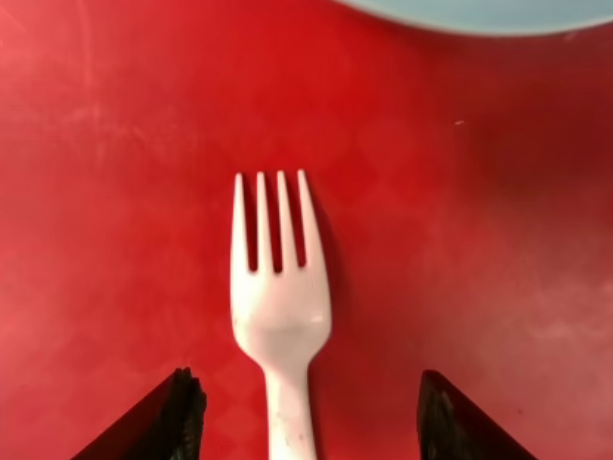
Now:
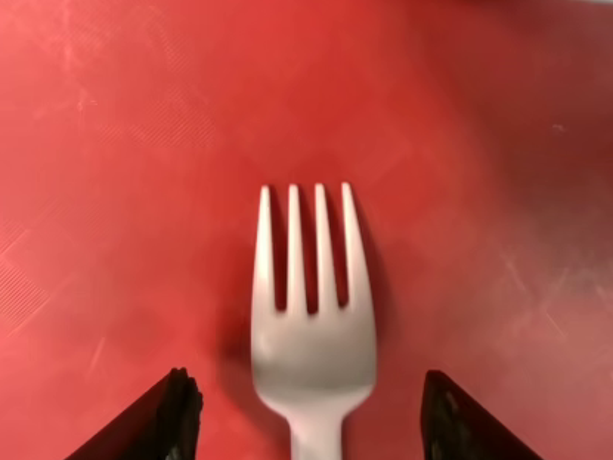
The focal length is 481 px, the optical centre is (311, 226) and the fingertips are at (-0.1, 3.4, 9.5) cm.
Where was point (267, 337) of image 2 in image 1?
[243, 294]
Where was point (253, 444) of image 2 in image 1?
[235, 395]
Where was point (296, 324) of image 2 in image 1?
[265, 282]
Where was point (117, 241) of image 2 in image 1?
[124, 222]
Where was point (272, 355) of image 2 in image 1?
[248, 309]
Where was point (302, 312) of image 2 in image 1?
[270, 272]
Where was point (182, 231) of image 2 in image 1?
[175, 211]
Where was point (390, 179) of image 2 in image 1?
[337, 166]
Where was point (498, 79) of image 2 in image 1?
[411, 90]
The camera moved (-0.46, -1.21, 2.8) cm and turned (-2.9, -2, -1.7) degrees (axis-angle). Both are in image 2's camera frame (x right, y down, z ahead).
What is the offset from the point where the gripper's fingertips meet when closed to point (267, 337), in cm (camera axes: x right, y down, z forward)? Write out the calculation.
Same point in image 1: (243, 294)
Lens distortion: small
With the camera's turn undone = (243, 294) rotated by (2.9, 2, 1.7) degrees = (259, 267)
Disparity in y = 267 - 337 = -70 px
Pixels from centre = 267 - 226 = 41 px
Depth = (focal length * move down - pixels from centre * move ahead) / disparity = (481 * (-1.21) - 41 * 2.8) / (-70) = (-582.01 - 114.8) / (-70) = -696.81 / (-70) = 10.0 cm
Right of the camera = (x - centre x) * depth / focal length = (267 - 311) * 10.0 / 481 = -0.9 cm
Down from the camera = (y - centre y) * depth / focal length = (337 - 226) * 10.0 / 481 = 2.3 cm
From the fingertips = (right, down, depth) - fingertips = (-0.9, 2.3, 10.0) - (-0.1, 3.4, 9.5) = (-0.8, -1.1, 0.5) cm
Between the fingers? maybe
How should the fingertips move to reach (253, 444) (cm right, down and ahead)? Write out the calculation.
Same point in image 1: (235, 395)
Lens distortion: small
With the camera's turn undone = (235, 395) rotated by (2.9, 2, 1.7) degrees = (249, 365)
Disparity in y = 365 - 444 = -79 px
Pixels from centre = 365 - 226 = 139 px
Depth = (focal length * move down - pixels from centre * move ahead) / disparity = (481 * (-1.21) - 139 * 2.8) / (-79) = (-582.01 - 389.2) / (-79) = -971.21 / (-79) = 12.3 cm
Right of the camera = (x - centre x) * depth / focal length = (253 - 311) * 12.3 / 481 = -1.5 cm
Down from the camera = (y - centre y) * depth / focal length = (444 - 226) * 12.3 / 481 = 5.6 cm
From the fingertips = (right, down, depth) - fingertips = (-1.5, 5.6, 12.3) - (-0.1, 3.4, 9.5) = (-1.4, 2.2, 2.8) cm
Between the fingers? no
